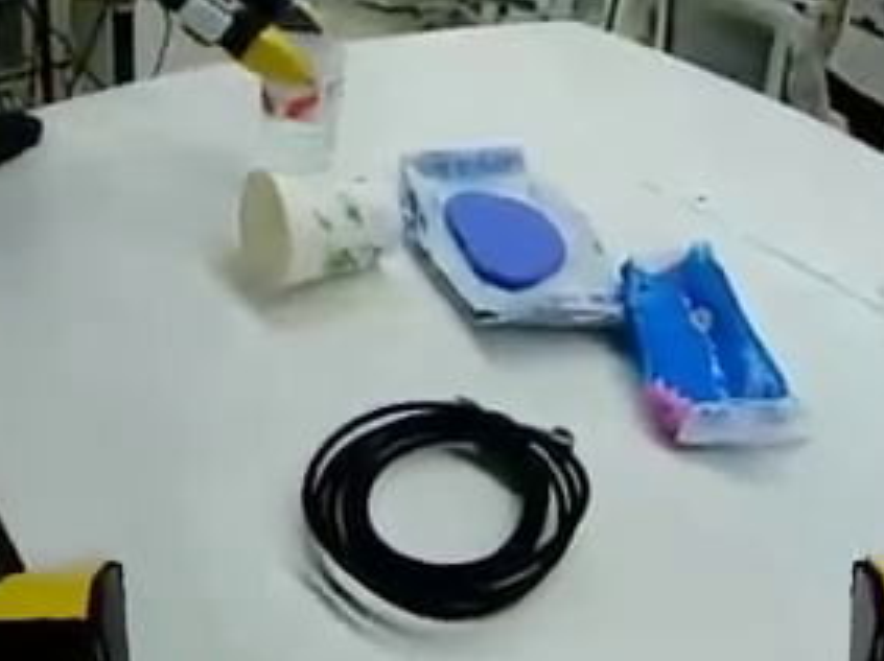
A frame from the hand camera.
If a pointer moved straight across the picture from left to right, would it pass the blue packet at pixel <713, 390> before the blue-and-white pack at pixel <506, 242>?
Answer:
no
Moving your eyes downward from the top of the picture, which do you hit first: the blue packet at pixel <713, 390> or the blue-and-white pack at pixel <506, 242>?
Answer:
the blue-and-white pack
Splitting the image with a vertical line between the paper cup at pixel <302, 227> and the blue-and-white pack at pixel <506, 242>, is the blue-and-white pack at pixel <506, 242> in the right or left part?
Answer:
right
